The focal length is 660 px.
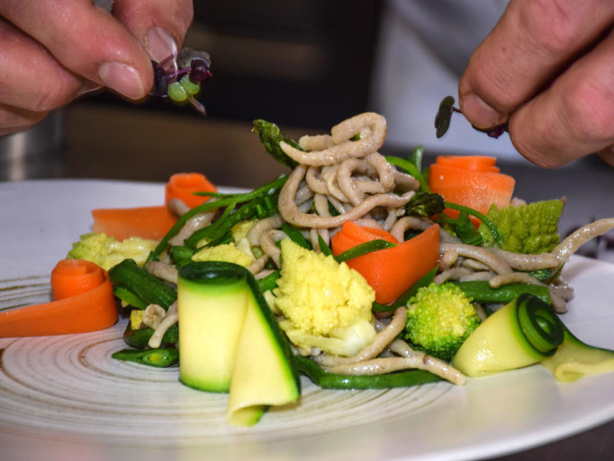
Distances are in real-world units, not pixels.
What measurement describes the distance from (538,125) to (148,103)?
6.33 metres

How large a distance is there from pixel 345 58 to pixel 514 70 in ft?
17.5

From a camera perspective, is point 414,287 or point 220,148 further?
point 220,148

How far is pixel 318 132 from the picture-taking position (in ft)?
22.0

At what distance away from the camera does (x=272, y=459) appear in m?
1.27

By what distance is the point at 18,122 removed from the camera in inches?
83.8

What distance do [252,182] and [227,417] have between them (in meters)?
3.81

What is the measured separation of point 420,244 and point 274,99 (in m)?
5.27

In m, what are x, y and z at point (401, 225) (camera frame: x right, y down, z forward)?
(0.31, -0.02, 2.16)

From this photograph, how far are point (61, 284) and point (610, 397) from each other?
1.64m

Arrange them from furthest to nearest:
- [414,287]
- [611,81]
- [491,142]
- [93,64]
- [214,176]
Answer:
1. [491,142]
2. [214,176]
3. [414,287]
4. [93,64]
5. [611,81]

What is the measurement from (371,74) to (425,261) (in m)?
5.21

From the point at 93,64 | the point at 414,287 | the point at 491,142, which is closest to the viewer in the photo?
the point at 93,64

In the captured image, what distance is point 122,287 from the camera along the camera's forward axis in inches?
86.0

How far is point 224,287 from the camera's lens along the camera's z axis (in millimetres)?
1624

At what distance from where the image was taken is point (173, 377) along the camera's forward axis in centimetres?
178

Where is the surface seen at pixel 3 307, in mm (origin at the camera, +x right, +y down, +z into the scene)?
(-1016, 256, 2214)

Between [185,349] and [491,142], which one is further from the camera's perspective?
[491,142]

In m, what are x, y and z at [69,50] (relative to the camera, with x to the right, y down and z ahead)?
(-0.59, -0.45, 1.65)

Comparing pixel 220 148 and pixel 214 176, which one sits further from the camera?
pixel 220 148

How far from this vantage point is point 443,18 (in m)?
6.30

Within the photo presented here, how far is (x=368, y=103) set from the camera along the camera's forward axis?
7.06m

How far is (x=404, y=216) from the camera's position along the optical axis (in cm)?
225
